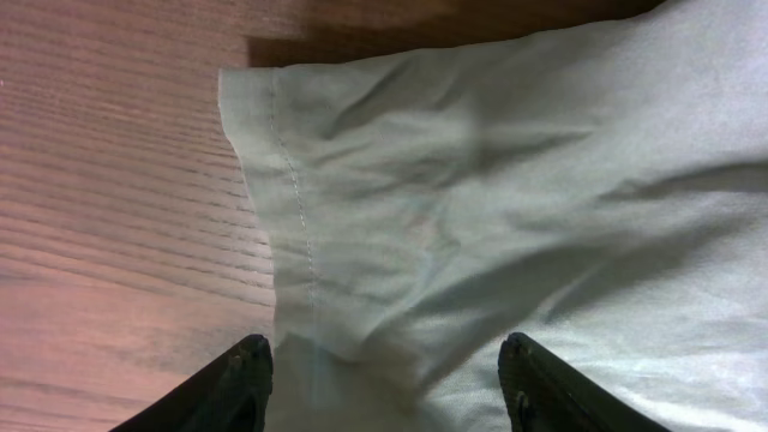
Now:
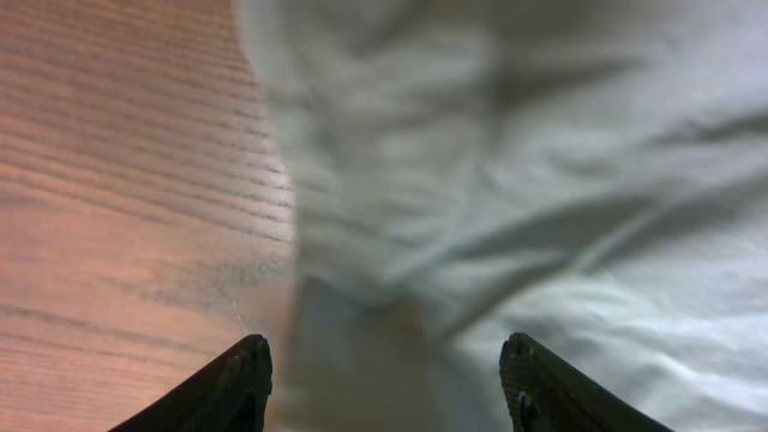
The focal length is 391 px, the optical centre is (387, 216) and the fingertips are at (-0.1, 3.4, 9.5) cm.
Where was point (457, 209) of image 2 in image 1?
[425, 265]
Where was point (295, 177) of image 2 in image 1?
[275, 241]
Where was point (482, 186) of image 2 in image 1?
[448, 243]
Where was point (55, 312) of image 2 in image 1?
[52, 382]
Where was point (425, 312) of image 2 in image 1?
[398, 364]
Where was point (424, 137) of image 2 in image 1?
[394, 201]
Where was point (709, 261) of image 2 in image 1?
[661, 306]
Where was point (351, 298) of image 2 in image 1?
[329, 353]
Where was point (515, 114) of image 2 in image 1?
[476, 179]
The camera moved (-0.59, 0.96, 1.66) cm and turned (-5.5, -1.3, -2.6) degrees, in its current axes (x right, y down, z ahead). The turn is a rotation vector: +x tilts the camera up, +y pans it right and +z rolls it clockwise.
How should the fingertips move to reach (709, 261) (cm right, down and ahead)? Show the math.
In image 1: (661, 306)
Lens distortion: small
With the camera's turn undone = (661, 306) rotated by (5.5, 1.3, 2.6) degrees = (666, 281)
Parallax in x = 666 - 709 = -43 px
Pixels from centre = 666 - 387 = 279 px
Depth = (focal length × move right - pixels from centre × move ahead) / parallax = (391 × (-0.59) - 279 × 1.66) / (-43) = (-230.69 - 463.14) / (-43) = -693.83 / (-43) = 16.1 cm
Right of the camera ≈ 13.5 cm
Down from the camera ≈ 1.8 cm
Offset = (right, down, depth) - fingertips = (13.5, 1.8, 16.1) - (-0.1, 3.4, 9.5) = (13.6, -1.6, 6.6) cm
Is that point where the fingertips would close? no
